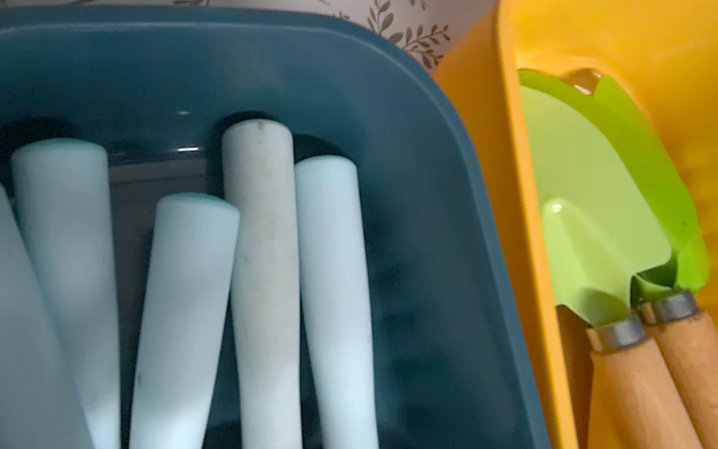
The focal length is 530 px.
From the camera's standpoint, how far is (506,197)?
18.1cm

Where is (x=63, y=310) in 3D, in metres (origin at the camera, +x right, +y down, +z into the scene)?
(-0.077, 0.021, 0.131)

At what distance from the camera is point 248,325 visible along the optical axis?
15.4 centimetres

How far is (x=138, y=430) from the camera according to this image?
141 millimetres

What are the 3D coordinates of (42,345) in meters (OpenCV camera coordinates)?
(-0.076, 0.027, 0.119)

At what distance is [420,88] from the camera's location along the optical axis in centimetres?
16.3

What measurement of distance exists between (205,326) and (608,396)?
152 mm

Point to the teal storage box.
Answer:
(107, 29)

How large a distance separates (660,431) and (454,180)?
0.375ft

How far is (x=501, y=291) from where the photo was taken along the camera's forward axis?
164mm

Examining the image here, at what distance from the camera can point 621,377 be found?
20.6cm

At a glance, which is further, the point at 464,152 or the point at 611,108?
the point at 611,108

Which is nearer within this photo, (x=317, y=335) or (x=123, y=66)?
(x=123, y=66)

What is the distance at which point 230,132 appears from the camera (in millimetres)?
170

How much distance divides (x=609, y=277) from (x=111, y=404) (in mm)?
182

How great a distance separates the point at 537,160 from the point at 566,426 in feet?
0.33

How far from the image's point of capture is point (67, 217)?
135mm

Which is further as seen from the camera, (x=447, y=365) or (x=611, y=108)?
(x=611, y=108)
